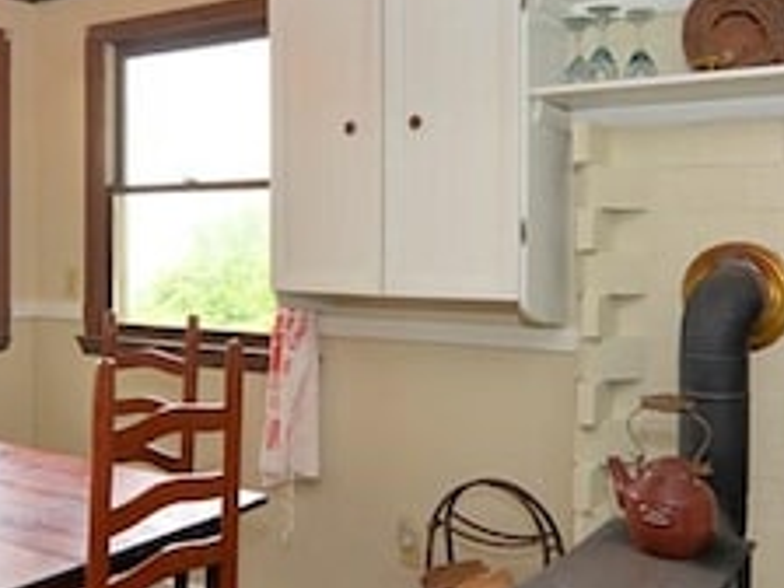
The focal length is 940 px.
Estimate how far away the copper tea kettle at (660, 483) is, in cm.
187.9
